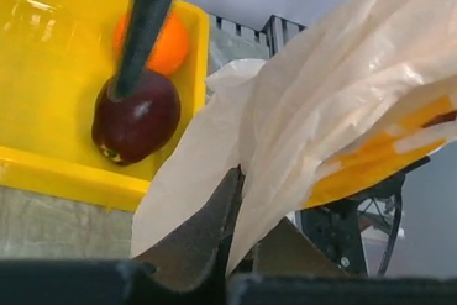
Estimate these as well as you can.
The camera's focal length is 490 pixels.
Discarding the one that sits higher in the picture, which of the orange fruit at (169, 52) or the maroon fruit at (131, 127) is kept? the maroon fruit
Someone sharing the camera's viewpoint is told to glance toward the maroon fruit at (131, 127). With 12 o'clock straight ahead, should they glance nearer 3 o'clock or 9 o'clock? 9 o'clock
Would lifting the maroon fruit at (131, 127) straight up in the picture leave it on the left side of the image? yes
